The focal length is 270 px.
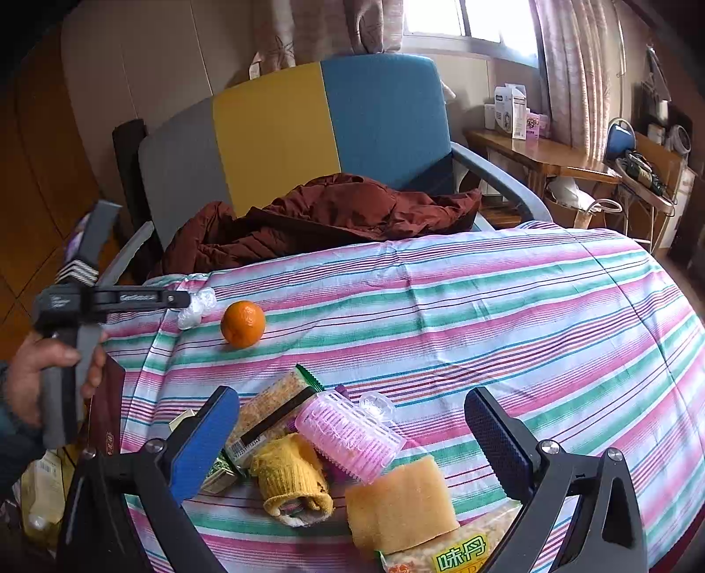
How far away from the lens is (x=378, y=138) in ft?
2.361

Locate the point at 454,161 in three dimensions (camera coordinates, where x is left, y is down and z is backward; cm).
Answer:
(-34.7, -49.3, -76.5)

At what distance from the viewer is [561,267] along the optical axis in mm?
301

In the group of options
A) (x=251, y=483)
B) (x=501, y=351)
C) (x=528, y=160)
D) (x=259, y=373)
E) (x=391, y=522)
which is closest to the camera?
(x=391, y=522)

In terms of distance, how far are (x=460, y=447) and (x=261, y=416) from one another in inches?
6.55

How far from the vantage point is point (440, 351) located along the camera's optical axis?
9.88 inches

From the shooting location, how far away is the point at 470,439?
0.616ft

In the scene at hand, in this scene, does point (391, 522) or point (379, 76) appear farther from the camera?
point (379, 76)

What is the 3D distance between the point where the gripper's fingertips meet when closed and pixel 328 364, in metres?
0.134

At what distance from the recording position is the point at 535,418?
184 millimetres

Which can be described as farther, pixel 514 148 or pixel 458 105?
pixel 458 105

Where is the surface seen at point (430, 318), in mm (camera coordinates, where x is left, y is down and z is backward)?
(-84, 10, -281)

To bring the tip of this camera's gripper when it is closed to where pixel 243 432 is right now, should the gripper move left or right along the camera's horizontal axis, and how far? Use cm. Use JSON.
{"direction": "left", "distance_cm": 9.2}

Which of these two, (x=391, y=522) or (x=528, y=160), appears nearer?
(x=391, y=522)

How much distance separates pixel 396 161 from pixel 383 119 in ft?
0.481

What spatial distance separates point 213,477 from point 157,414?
5.38 inches

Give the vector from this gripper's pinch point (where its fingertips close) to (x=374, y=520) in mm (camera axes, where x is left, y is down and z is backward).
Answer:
(-13, 96, -2)

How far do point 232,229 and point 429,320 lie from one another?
0.440 meters

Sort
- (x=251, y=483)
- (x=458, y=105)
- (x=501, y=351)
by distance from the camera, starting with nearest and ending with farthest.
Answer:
(x=251, y=483) → (x=501, y=351) → (x=458, y=105)

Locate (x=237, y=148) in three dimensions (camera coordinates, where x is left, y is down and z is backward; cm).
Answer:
(37.0, -52.0, -71.2)

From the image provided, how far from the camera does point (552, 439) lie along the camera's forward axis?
0.165 m

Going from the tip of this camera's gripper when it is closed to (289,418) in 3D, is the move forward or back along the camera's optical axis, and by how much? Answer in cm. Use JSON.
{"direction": "forward", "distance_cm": 7.5}

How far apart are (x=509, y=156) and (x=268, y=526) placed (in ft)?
3.391

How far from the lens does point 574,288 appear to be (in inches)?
10.72

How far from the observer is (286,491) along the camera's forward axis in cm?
12.3

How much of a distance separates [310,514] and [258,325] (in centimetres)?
19.1

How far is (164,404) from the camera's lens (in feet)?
0.789
